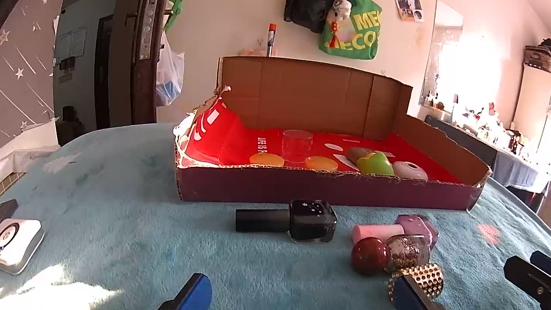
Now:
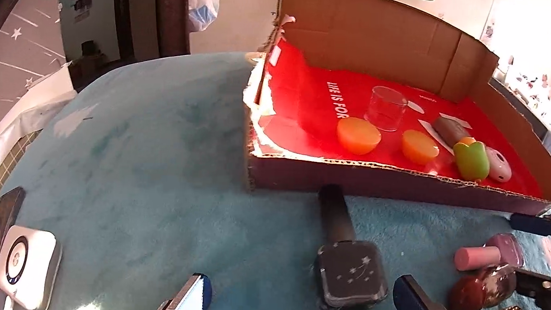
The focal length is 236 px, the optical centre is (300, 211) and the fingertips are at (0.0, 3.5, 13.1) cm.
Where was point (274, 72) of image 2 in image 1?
[209, 128]
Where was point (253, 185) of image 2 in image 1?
[181, 194]
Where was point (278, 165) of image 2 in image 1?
[194, 173]
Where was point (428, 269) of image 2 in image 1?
[326, 248]
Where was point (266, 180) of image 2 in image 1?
[188, 189]
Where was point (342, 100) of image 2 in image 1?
[266, 148]
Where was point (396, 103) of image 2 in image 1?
[301, 138]
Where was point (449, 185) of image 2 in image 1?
[327, 176]
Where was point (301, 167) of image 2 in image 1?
[209, 173]
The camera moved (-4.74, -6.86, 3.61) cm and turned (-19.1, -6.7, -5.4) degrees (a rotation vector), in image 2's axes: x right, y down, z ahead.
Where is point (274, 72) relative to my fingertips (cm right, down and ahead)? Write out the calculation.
In image 1: (209, 128)
Lens distortion: too large to triangulate
Depth by eye ≈ 20.0 cm
Right of the camera ≈ -2.5 cm
Down from the camera ≈ -13.4 cm
Offset = (right, down, depth) - fingertips = (-2.5, -13.4, 20.0) - (0.0, 3.5, 13.1) = (-2.5, -16.9, 6.9) cm
Would the fingertips close on that exact spot? no
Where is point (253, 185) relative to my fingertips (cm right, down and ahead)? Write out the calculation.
In image 1: (181, 194)
Lens distortion: noticeable, but triangulation still works here
Corrected for the turn = (181, 194) rotated by (19.1, 6.7, 5.4) degrees = (211, 102)
Disparity in y = 102 - 185 = -83 px
Pixels from centre = 102 - 211 = -109 px
Depth = (focal length · move down - pixels from centre · move ahead) / disparity = (236 · (-6.86) - (-109) · 3.61) / (-83) = (-1618.96 - (-393.49)) / (-83) = -1225.47 / (-83) = 14.8 cm
Right of the camera = (x - centre x) · depth / focal length = (253 - 300) · 14.8 / 236 = -2.9 cm
Down from the camera = (y - centre y) · depth / focal length = (185 - 211) · 14.8 / 236 = -1.6 cm
Offset = (right, down, depth) - fingertips = (-2.9, -1.6, 14.8) - (0.0, 3.5, 13.1) = (-2.9, -5.1, 1.7) cm
Would the fingertips close on that exact spot? no
